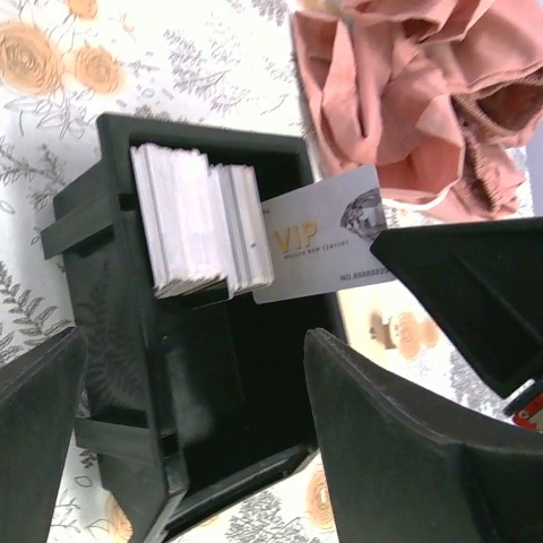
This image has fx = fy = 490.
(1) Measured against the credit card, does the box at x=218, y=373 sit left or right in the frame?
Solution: Left
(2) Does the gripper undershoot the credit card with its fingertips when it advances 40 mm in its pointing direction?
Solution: Yes
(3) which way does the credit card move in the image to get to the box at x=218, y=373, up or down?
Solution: Down
